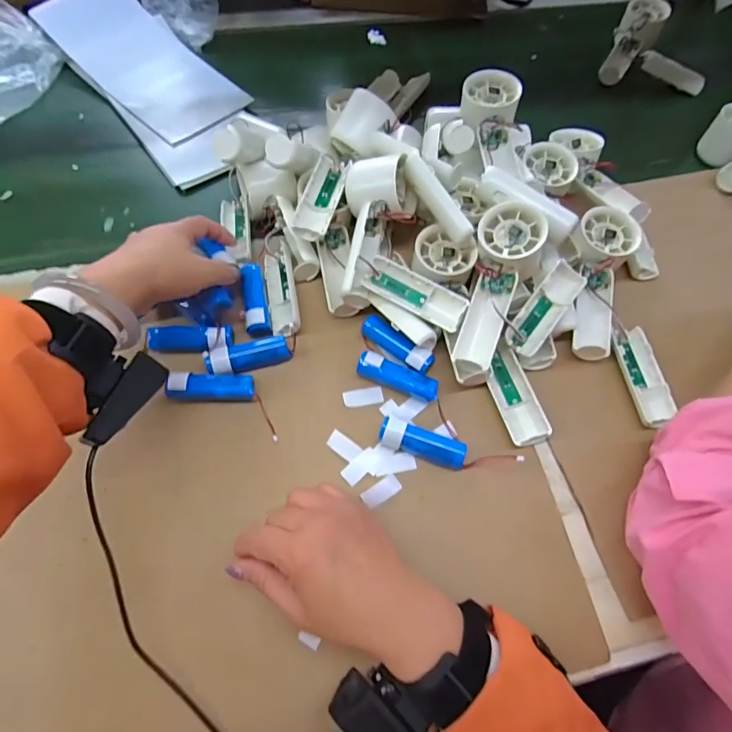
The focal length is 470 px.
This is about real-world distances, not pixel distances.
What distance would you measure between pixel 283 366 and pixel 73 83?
1.719 feet

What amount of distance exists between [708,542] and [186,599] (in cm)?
35.9

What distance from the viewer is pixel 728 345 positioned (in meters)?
0.417

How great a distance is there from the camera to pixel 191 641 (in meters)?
0.349

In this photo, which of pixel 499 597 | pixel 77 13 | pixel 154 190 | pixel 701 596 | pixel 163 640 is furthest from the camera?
pixel 77 13

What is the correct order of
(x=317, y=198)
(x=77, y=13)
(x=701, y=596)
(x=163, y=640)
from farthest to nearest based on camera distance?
(x=77, y=13), (x=317, y=198), (x=163, y=640), (x=701, y=596)

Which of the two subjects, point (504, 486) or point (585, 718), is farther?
point (504, 486)

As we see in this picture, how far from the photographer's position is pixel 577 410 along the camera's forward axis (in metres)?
0.417

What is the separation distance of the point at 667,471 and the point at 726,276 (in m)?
0.256

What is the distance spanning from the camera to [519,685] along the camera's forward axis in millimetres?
279

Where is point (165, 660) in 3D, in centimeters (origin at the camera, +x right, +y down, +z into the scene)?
(-14.5, 21.2, 33.7)

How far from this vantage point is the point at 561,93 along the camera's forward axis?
67.2 cm

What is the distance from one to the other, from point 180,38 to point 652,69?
2.148 feet

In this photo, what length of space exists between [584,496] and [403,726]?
219mm

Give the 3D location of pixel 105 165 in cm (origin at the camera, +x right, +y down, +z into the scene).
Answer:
(-30.7, -23.6, 55.2)

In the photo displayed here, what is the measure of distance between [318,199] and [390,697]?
1.303 ft

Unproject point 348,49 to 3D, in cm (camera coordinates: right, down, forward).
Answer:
(-2.7, -47.9, 70.7)

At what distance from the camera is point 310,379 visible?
0.429 meters

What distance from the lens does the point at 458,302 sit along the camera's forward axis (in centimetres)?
41.5

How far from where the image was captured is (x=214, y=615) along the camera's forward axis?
361 millimetres

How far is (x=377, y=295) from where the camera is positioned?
421 millimetres

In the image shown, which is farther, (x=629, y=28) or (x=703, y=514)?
(x=629, y=28)

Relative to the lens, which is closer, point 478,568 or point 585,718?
point 585,718
